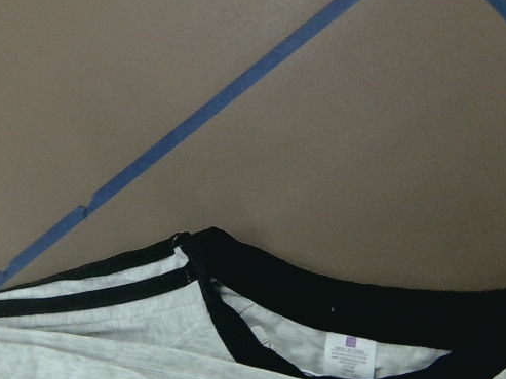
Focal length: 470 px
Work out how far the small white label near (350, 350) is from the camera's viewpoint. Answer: The depth is 25.1 cm.
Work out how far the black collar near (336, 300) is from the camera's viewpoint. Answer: The depth is 25.6 cm.
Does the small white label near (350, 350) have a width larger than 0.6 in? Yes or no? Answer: yes
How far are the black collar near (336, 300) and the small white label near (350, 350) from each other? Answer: Approximately 2.7 cm.
